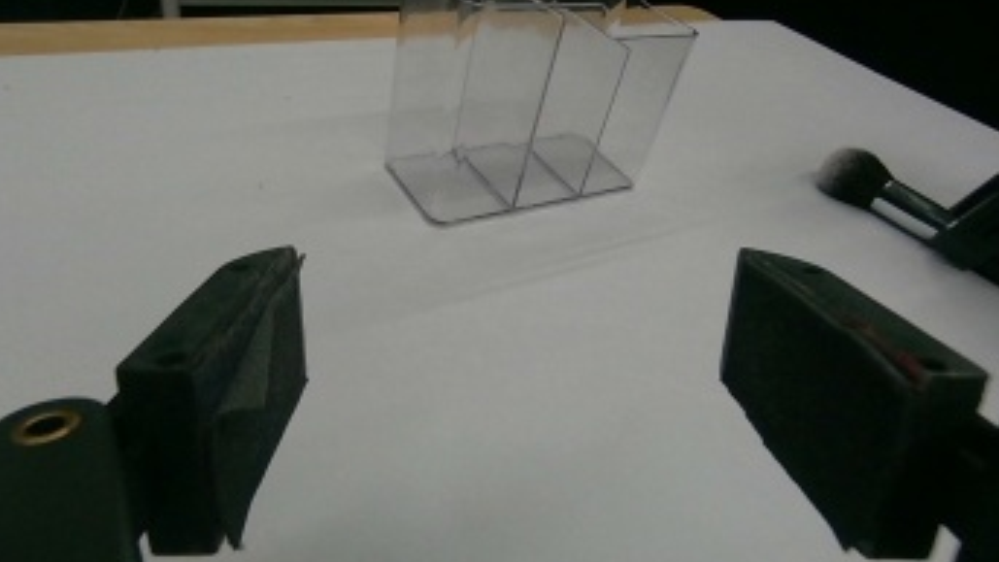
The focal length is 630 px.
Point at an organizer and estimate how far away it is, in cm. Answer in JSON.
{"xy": [537, 56], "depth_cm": 25.2}
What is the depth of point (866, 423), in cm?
7.1
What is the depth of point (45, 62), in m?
0.347
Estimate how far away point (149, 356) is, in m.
0.066
